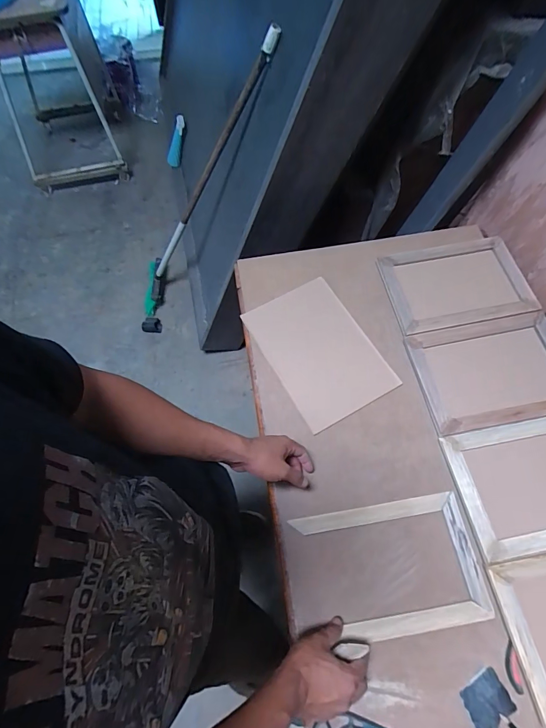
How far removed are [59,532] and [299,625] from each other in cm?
50.0

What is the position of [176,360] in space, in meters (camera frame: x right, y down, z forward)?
(-0.417, -0.015, 1.613)

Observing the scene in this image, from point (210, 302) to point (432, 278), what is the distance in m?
0.949

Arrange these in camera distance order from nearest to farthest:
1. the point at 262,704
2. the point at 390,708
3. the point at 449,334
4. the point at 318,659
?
the point at 262,704, the point at 318,659, the point at 390,708, the point at 449,334

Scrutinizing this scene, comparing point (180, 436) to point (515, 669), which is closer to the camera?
point (180, 436)

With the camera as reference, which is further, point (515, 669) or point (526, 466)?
point (526, 466)

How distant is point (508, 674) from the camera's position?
0.556m

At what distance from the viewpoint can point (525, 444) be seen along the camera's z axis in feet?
2.223

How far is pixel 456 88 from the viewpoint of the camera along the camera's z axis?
857mm

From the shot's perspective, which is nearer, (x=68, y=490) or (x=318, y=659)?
(x=68, y=490)

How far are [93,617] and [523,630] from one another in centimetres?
63.1

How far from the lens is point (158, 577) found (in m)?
0.335

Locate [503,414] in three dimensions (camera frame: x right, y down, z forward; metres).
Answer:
(0.431, 0.093, 0.696)

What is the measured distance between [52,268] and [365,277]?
5.419 ft

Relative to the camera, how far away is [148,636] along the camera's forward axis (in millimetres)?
297

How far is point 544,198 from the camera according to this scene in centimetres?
80.2

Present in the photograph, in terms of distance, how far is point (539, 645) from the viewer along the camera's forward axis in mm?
557

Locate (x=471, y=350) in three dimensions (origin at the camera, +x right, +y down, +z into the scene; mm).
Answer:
(403, -28, 755)

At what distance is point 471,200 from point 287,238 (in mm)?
529

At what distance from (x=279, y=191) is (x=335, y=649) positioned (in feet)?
3.247

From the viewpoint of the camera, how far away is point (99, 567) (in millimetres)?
259

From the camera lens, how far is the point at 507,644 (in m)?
0.570

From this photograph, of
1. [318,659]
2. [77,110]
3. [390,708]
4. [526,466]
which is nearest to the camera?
[318,659]
